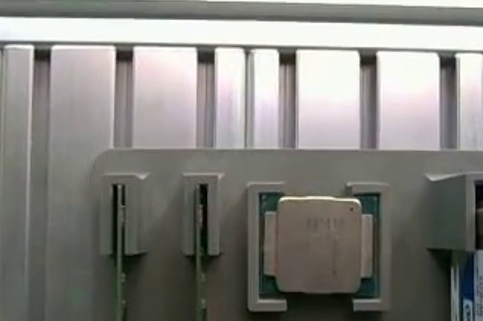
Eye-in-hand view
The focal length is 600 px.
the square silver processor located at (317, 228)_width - 38 mm
